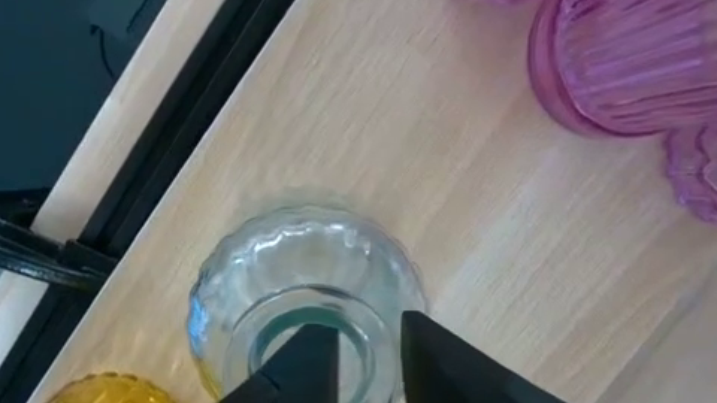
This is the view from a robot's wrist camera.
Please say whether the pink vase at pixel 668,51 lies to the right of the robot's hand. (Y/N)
Y.
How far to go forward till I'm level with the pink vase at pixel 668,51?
~3.4 cm.
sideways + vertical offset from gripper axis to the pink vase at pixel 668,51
Right 7.5 cm, up 6.1 cm.
